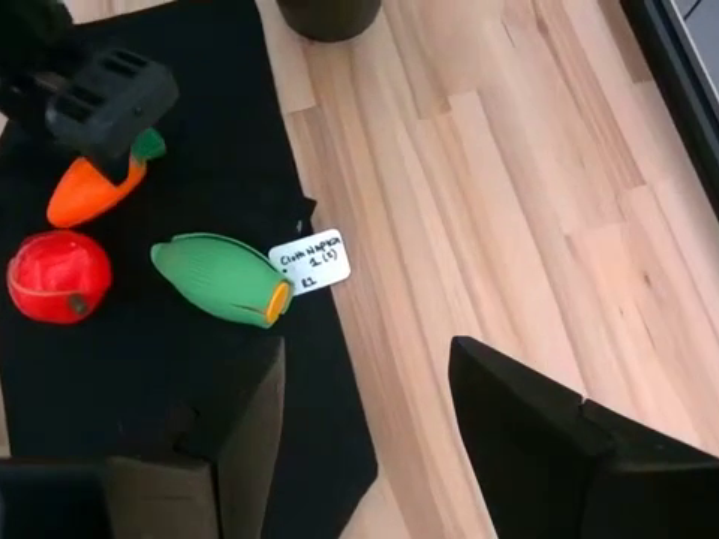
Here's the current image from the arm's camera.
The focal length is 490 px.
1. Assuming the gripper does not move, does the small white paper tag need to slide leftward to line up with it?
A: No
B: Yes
A: No
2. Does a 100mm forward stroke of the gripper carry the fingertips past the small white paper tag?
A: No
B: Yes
A: No
